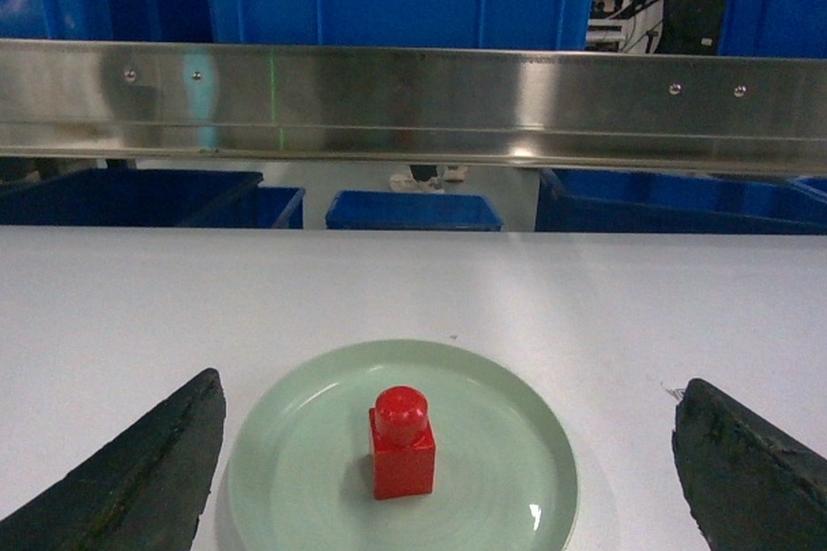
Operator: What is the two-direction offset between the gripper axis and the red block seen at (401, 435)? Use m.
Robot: 0.011 m to the left and 0.136 m down
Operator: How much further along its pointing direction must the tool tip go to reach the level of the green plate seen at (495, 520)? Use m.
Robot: ~0.099 m
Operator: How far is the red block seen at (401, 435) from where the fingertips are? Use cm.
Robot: ~17.8 cm
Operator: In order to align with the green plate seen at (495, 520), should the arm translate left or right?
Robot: Right
